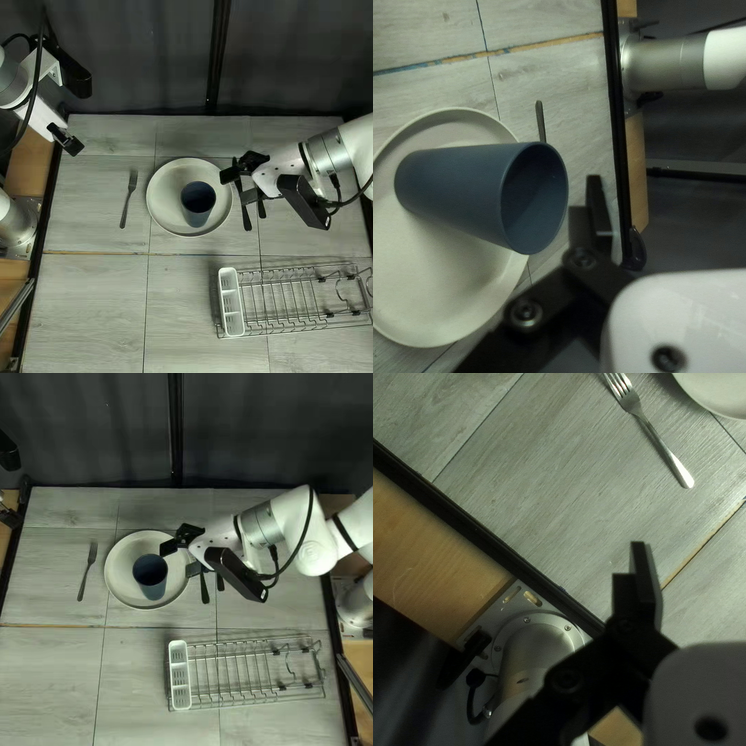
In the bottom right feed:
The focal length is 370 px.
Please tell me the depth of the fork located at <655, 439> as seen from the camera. 17.6 in.
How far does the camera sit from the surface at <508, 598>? 19.7 in.
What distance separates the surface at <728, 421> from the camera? 17.5 in.
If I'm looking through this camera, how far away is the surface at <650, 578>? 4.6 in.
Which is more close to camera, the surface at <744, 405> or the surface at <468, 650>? The surface at <744, 405>.
